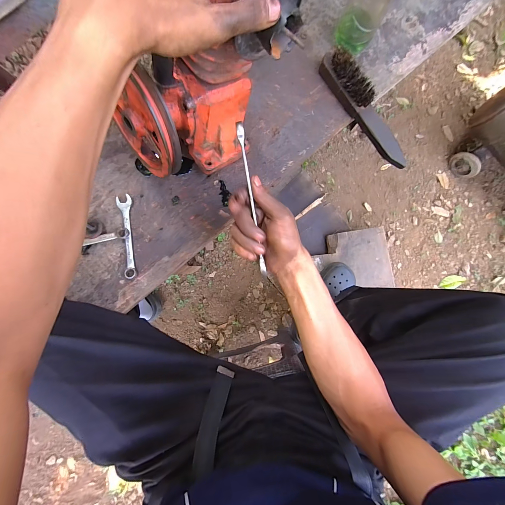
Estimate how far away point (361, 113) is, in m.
0.410
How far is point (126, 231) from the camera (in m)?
0.416
